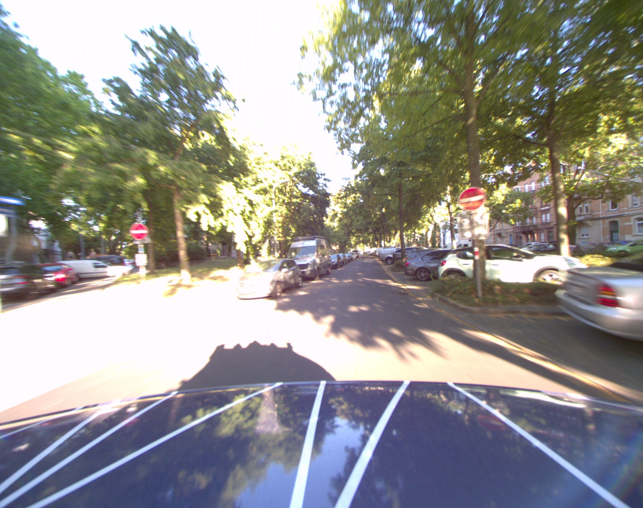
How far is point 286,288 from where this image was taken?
10.0 meters

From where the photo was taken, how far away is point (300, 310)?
7.59 metres

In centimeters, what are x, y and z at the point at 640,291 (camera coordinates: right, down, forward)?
(386, 46, 294)

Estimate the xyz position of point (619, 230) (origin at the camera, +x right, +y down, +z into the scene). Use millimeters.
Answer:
(41380, -3243, 33938)

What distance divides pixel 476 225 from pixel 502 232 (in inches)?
907

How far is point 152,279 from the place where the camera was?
45.2 feet

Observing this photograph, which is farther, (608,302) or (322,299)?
(322,299)

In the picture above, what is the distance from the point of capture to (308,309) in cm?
757

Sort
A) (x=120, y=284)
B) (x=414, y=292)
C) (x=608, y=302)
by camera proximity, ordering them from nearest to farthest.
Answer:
1. (x=608, y=302)
2. (x=414, y=292)
3. (x=120, y=284)

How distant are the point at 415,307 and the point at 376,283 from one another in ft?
18.9

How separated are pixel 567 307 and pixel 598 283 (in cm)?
65

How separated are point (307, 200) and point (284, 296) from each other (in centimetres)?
1287

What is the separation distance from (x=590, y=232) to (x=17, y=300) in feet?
203

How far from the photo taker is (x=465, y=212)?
629 cm

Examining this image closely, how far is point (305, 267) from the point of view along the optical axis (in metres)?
13.8

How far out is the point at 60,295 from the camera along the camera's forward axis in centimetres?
1152

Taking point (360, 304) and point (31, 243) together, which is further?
point (31, 243)

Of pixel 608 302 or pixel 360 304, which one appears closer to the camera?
pixel 608 302

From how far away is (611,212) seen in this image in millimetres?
34847

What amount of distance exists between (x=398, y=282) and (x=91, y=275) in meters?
22.4

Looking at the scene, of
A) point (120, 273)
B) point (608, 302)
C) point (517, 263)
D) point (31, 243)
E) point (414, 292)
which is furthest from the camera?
point (31, 243)

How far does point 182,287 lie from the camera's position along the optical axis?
37.3ft

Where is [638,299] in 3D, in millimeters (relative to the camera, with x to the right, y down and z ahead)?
(3788, 548, 2903)
